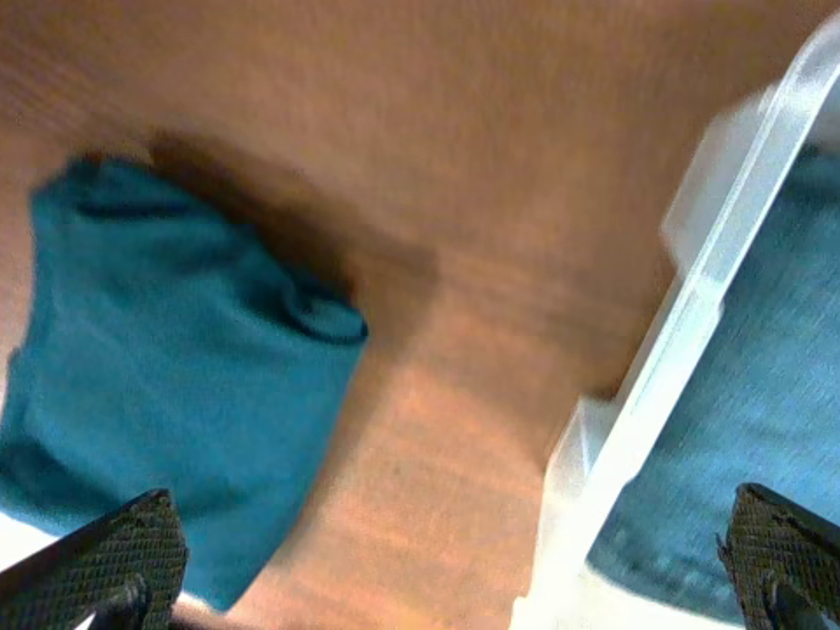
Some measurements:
1. How much distance separates the camera from the blue cloth at pixel [184, 359]?
The blue cloth at pixel [184, 359] sits about 29.2 centimeters away.
2. How far is the blue cloth at pixel [184, 359] displaced sideways from the gripper fingers?
14.2 centimeters to the left to line up with the blue cloth at pixel [184, 359].
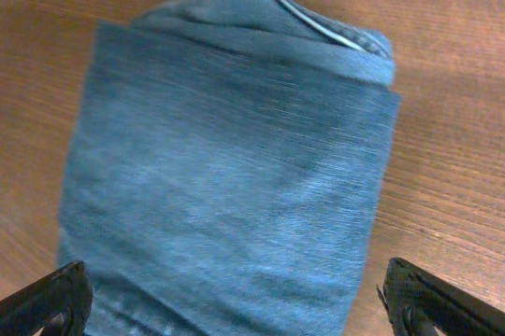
3. How much distance separates the camera from the denim at pixel [263, 200]?
The denim at pixel [263, 200] sits about 17.4 centimeters away.
4. How far is the denim at pixel [263, 200] displaced sideways from the gripper fingers?
1.4 centimeters to the right to line up with the denim at pixel [263, 200].
